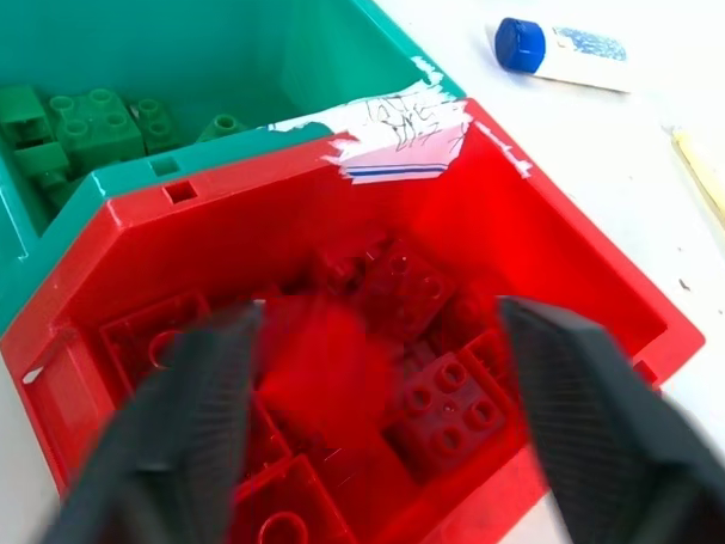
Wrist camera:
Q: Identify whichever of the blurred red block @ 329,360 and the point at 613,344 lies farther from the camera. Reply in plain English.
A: Out of the blurred red block @ 329,360 and the point at 613,344, the one further from the camera is the blurred red block @ 329,360.
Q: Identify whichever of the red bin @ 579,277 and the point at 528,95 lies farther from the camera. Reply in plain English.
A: Out of the red bin @ 579,277 and the point at 528,95, the one further from the camera is the point at 528,95.
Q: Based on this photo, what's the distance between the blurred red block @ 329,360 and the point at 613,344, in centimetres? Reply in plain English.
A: The distance of the blurred red block @ 329,360 from the point at 613,344 is about 10.3 centimetres.
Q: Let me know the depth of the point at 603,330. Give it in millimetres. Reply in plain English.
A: The point at 603,330 sits 75 millimetres from the camera.
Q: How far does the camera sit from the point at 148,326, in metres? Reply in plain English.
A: The point at 148,326 sits 0.143 metres from the camera.
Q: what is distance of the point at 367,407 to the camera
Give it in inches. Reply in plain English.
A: The point at 367,407 lies at roughly 6.2 inches from the camera.
